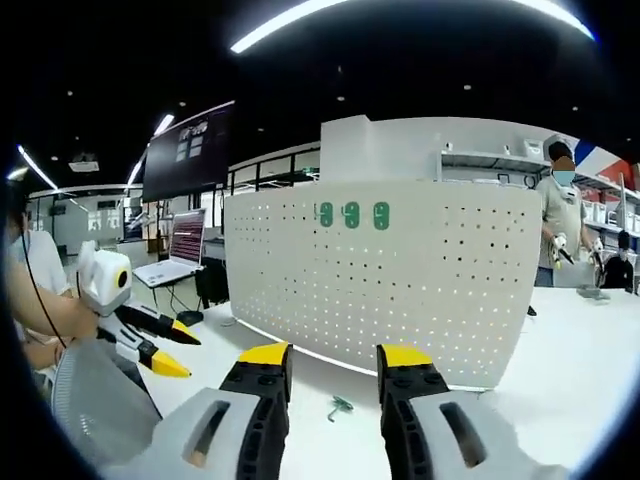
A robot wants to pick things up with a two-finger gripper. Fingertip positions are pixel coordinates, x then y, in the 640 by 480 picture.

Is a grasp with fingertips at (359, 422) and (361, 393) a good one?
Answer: No

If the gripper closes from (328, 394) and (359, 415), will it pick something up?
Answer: Yes

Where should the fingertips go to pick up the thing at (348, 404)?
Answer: [[340, 416], [342, 394]]

